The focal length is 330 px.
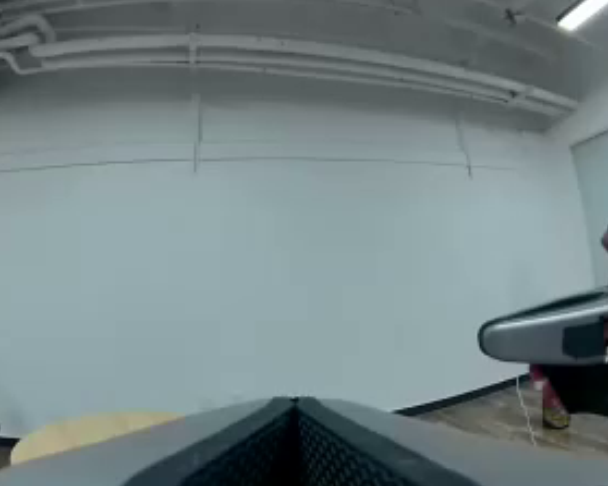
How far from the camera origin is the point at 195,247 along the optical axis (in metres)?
2.286

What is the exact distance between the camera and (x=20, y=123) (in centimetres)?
207.4

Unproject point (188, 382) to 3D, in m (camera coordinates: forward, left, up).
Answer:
(2.133, 0.808, -0.988)

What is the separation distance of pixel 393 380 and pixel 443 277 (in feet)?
3.202

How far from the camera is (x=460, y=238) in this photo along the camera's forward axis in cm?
286.9

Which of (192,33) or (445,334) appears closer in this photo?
(192,33)

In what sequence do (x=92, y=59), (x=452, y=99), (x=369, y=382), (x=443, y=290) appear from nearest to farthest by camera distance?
(x=92, y=59)
(x=369, y=382)
(x=443, y=290)
(x=452, y=99)

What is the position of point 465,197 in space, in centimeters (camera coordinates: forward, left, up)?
(295.7, -153.5, 43.5)

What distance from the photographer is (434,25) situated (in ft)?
8.981

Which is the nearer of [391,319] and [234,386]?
[234,386]

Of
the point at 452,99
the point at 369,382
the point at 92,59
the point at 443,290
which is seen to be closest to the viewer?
the point at 92,59

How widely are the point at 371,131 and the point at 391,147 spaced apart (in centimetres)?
22.2

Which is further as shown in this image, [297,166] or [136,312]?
[297,166]

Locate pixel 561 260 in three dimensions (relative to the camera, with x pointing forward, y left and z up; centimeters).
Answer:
(321.6, -291.5, -19.5)

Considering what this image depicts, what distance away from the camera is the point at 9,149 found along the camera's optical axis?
6.646 ft

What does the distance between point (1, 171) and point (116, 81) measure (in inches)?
46.79

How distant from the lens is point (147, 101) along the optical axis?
2368mm

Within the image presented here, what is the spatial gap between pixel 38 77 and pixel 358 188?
9.625 ft

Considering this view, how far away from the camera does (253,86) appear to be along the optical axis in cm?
261.2

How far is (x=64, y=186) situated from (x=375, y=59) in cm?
252.3

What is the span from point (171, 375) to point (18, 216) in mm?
1669

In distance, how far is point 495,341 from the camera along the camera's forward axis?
19.7 cm

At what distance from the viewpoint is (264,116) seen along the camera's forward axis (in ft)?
8.480
